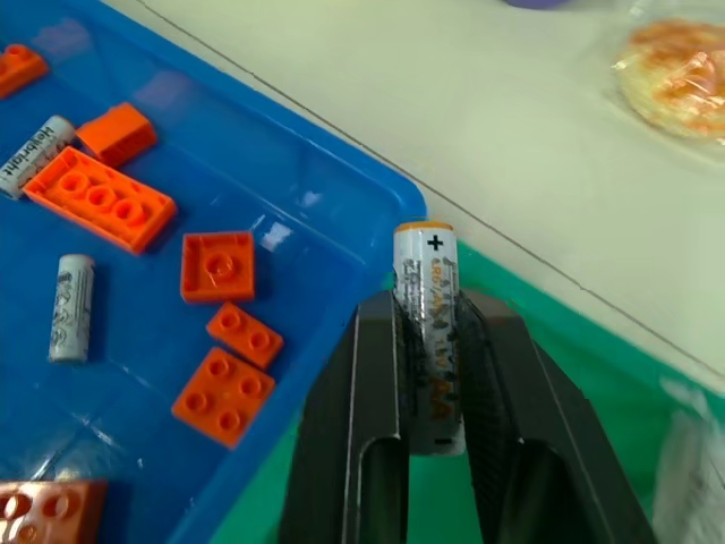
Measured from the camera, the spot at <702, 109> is 28 centimetres away.
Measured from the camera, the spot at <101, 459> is 17 centimetres away.
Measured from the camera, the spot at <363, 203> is 19 centimetres away.
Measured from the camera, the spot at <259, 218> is 22 centimetres away.
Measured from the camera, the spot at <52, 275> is 20 centimetres away.
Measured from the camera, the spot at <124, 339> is 19 centimetres away.
